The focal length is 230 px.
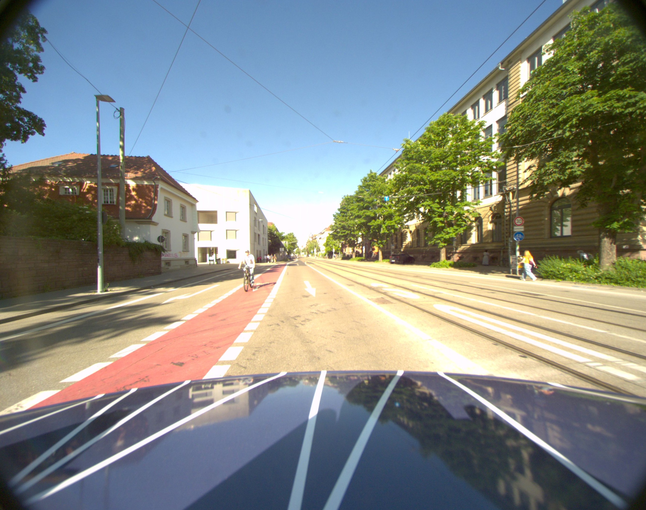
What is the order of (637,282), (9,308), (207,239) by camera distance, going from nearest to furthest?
(9,308) → (637,282) → (207,239)

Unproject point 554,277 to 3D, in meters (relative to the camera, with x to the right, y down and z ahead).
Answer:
(12.17, 1.06, 12.02)

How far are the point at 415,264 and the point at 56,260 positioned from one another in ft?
106

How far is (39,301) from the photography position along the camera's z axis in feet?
28.4

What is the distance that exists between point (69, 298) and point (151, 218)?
1057 cm

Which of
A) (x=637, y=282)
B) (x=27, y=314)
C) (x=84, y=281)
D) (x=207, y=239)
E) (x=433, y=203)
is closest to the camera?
(x=27, y=314)

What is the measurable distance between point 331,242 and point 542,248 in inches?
2433

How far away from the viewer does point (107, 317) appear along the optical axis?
22.4 feet

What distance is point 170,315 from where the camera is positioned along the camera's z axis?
265 inches

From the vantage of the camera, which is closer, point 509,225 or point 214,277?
point 214,277

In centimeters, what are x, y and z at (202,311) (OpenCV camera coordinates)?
(-380, 169, 705)

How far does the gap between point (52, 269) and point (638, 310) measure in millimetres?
21150

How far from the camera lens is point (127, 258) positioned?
48.5 feet

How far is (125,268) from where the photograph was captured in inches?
573

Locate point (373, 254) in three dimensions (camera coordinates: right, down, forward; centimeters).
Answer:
(1358, -96, 6207)

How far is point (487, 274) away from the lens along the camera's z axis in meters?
16.1

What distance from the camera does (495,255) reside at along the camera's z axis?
22.7 m

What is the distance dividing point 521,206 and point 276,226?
6552cm

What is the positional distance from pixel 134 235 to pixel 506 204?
108 feet

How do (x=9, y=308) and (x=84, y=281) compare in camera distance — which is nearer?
(x=9, y=308)

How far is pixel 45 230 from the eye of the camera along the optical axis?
11.5 m

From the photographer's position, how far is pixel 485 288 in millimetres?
10035

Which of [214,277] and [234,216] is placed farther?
[234,216]
